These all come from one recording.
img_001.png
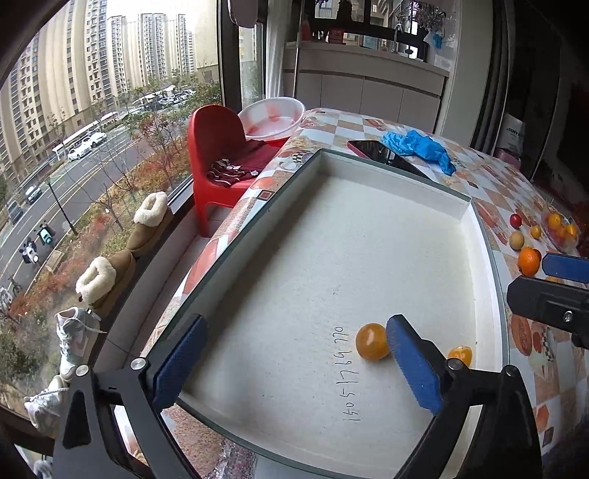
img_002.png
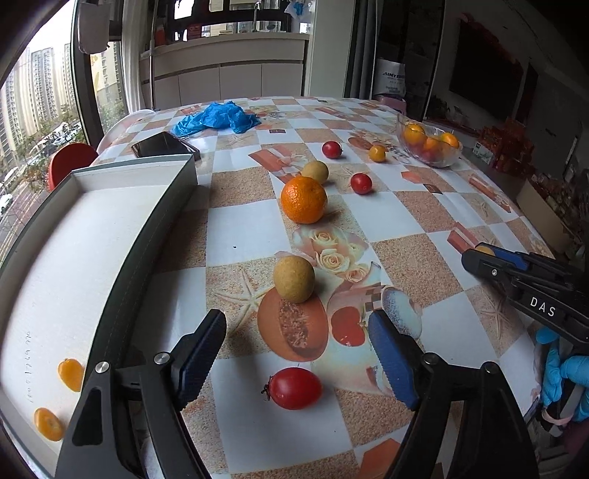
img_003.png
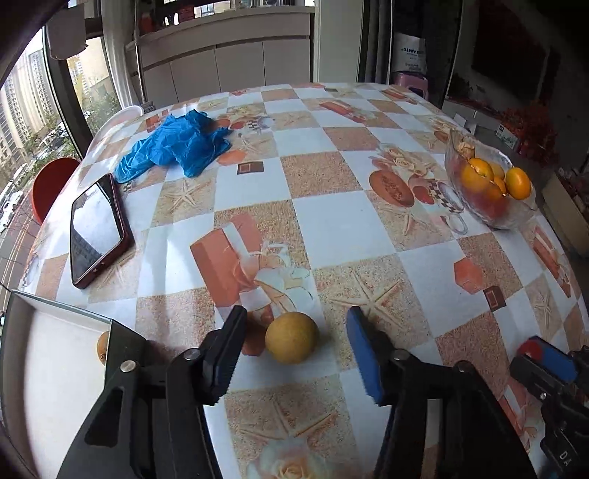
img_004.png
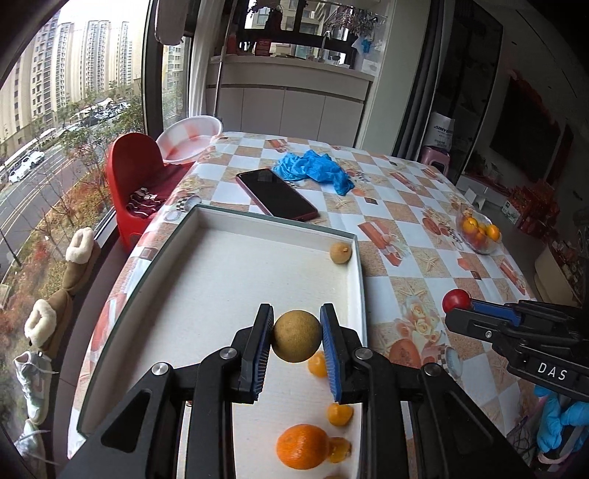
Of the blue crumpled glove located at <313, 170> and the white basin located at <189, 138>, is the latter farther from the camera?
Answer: Yes.
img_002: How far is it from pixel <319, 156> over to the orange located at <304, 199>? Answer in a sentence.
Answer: They're about 140mm apart.
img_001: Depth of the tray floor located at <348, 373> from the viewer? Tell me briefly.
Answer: About 124mm from the camera.
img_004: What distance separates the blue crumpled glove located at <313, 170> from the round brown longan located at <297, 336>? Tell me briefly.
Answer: Just about 383mm.
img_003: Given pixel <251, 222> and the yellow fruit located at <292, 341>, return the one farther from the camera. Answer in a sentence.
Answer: The farther one is pixel <251, 222>.
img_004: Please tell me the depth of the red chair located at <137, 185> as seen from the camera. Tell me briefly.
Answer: About 712mm.
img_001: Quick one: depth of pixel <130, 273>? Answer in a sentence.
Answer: It's about 588mm away.
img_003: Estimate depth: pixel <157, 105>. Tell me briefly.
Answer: Somewhere near 1017mm.
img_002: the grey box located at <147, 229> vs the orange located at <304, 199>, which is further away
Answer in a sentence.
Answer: I think the orange.
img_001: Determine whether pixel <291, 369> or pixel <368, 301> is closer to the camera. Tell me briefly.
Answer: Going with pixel <291, 369>.
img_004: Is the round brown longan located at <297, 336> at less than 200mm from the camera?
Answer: Yes.
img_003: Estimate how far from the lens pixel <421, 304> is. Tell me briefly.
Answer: About 130mm.
